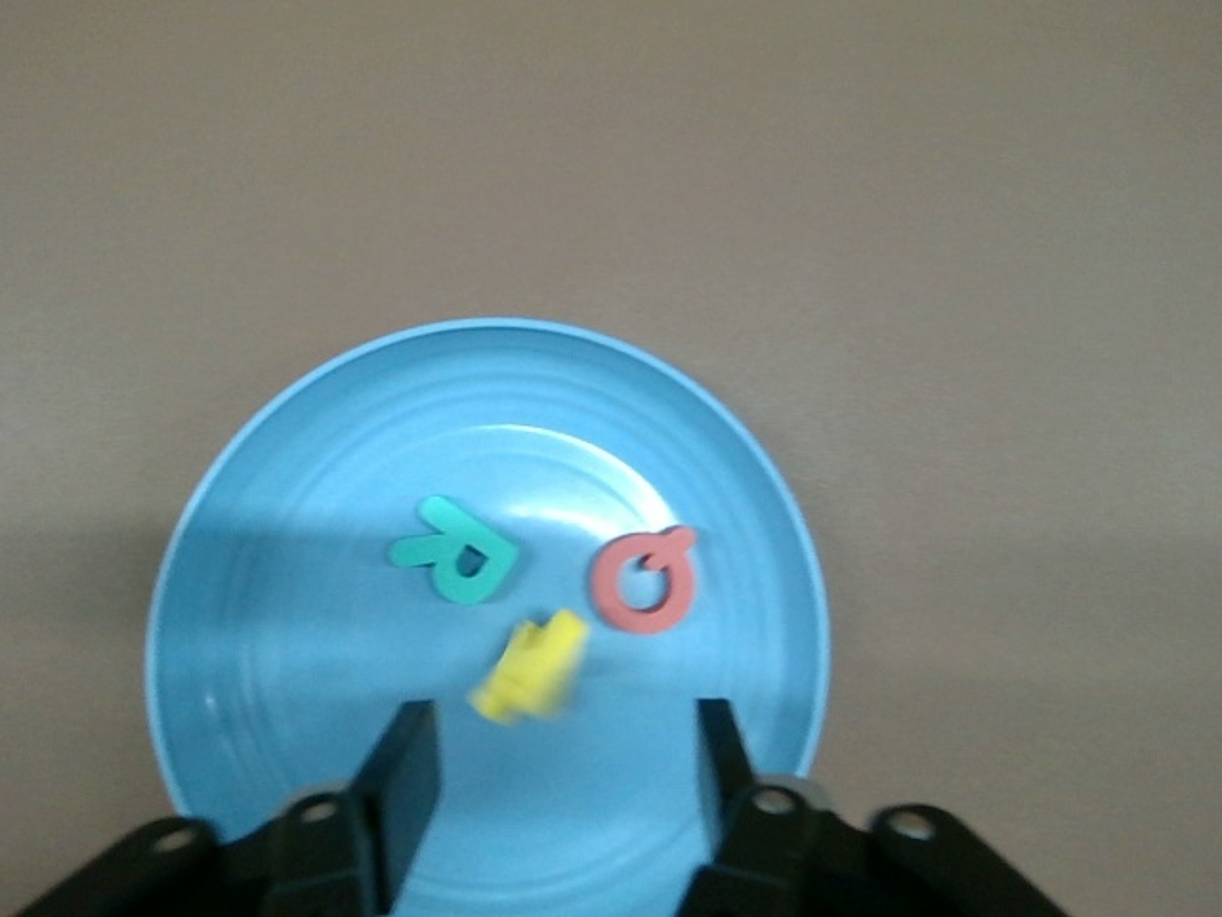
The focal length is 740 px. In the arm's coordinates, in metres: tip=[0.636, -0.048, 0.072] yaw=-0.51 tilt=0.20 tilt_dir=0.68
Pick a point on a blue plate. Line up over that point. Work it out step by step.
Blue plate: at (289, 633)
Where the gripper would land: (562, 667)
Offset right in the image ≈ -0.084 m
Offset up in the image ≈ 0.014 m
Image right, in the arm's axes = (cos(yaw), sin(yaw)) = (cos(-0.51), sin(-0.51)) = (0.873, -0.488)
Image up, in the arm's axes = (-sin(yaw), cos(yaw)) = (0.488, 0.873)
Move = offset right × image right + offset up × image up = -0.084 × (0.873, -0.488) + 0.014 × (0.488, 0.873) = (-0.067, 0.053) m
New position = tip + move = (0.636, -0.048) + (-0.067, 0.053) = (0.569, 0.005) m
Distance to move = √((-0.067)² + 0.053²) = 0.085 m
Lined up already (within 0.02 m)? 0.085 ≥ 0.02, so no
